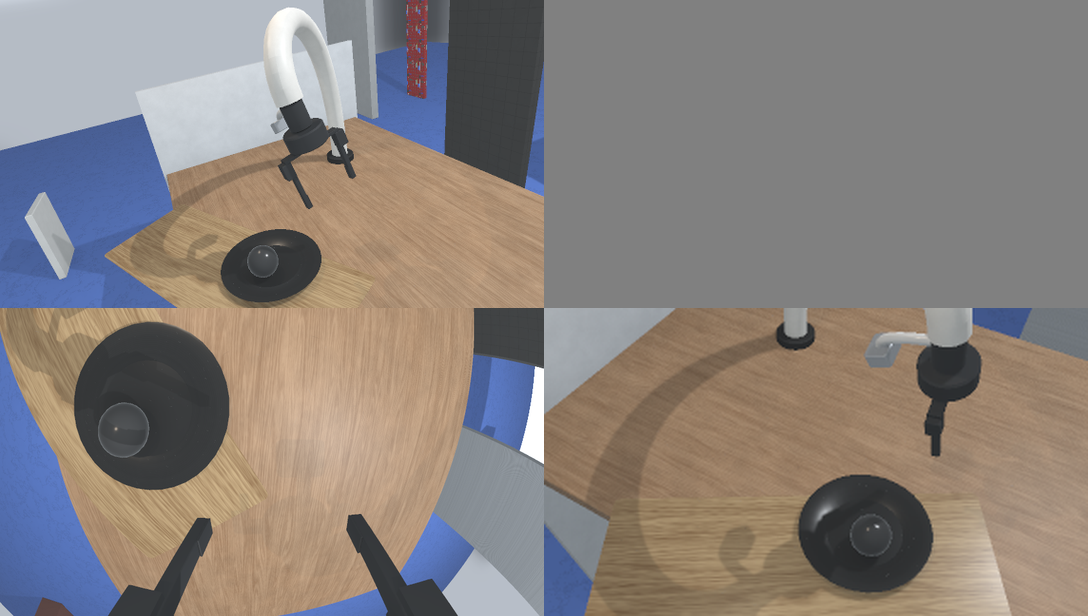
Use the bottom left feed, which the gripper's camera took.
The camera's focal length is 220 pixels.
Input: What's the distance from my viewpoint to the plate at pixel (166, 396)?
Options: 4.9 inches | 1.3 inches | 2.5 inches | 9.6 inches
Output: 9.6 inches
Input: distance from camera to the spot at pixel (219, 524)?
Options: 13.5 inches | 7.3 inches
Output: 13.5 inches
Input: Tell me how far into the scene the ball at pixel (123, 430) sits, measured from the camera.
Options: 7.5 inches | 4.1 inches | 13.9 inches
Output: 7.5 inches
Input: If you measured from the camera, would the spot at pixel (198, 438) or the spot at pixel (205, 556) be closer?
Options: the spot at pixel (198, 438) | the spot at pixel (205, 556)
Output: the spot at pixel (198, 438)
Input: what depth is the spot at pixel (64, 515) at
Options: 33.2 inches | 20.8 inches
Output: 33.2 inches
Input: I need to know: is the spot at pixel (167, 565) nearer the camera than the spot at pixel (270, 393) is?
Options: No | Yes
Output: No
